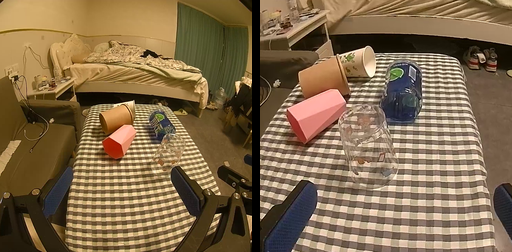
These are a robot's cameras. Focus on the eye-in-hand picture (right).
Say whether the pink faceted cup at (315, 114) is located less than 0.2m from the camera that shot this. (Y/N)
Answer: N.
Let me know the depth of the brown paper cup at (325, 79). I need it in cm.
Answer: Its depth is about 37.1cm.
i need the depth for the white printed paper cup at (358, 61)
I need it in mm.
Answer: Around 426mm.
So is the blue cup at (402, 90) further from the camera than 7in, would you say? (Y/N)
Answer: Y.
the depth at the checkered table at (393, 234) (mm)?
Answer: Estimated at 228mm.
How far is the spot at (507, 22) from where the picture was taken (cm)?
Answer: Around 107.8cm.
